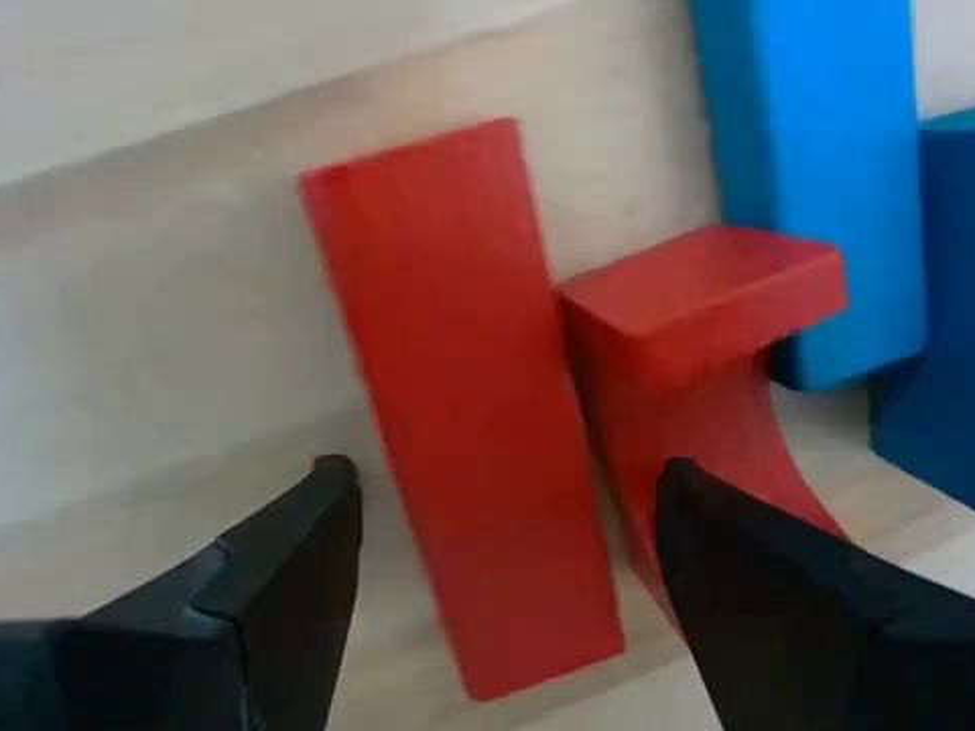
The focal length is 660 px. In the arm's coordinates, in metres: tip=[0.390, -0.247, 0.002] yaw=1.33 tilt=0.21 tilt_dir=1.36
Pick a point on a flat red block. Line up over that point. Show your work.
Flat red block: at (456, 386)
Spot straight below the gripper: (511, 486)
Offset right in the picture: about -0.012 m
Offset up in the picture: about 0.022 m
Picture right, in the arm's axes = (cos(yaw), sin(yaw)) = (cos(1.33), sin(1.33)) = (0.238, 0.971)
Picture up, in the arm's axes = (-sin(yaw), cos(yaw)) = (-0.971, 0.238)
Move = offset right * picture right + offset up * picture up = -0.012 * (0.238, 0.971) + 0.022 * (-0.971, 0.238) = (-0.024, -0.006) m
Target = tip + move = (0.390, -0.247) + (-0.024, -0.006) = (0.366, -0.253) m
Length of the move = sqrt((-0.024)^2 + (-0.006)^2) = 0.025 m
Lined up already (within 0.02 m)? 0.025 >= 0.02, so no
